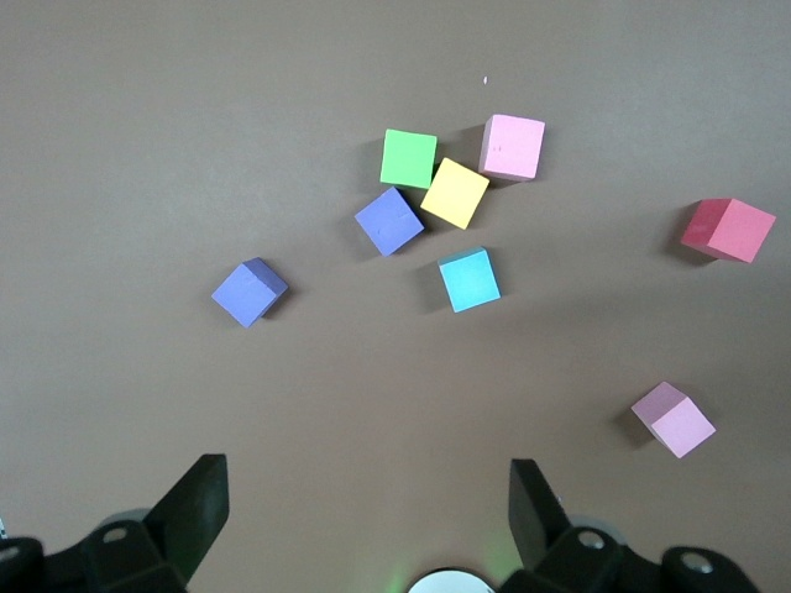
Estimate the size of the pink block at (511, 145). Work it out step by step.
Physical span ≈ 6.7 cm
Edge pixels: (505, 178), (516, 118)
Apparent span = √((516 − 505)² + (178 − 118)²) = 61 px
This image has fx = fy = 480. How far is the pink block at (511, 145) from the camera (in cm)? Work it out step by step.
Depth = focal length × physical span / apparent span = 480 × 6.7 / 61 = 52.7 cm
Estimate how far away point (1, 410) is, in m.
0.689
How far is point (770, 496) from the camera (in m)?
0.694
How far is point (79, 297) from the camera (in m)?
0.654
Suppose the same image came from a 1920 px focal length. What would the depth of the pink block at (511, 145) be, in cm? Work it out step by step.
Depth = focal length × physical span / apparent span = 1920 × 6.7 / 61 = 210.9 cm
